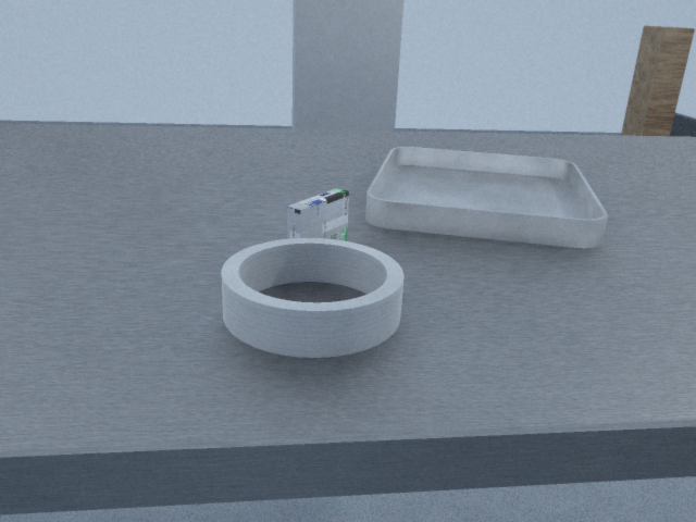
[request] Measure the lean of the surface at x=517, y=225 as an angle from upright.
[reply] Around 0°
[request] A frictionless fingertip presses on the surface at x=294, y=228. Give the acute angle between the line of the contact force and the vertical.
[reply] Around 90°
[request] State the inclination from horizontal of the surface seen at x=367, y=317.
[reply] Around 90°
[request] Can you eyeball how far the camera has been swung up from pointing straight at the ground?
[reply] Around 68°
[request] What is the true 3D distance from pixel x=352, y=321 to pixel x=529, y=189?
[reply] Around 33.2 cm
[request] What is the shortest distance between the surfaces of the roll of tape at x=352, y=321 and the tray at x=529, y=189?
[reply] Around 9.8 cm
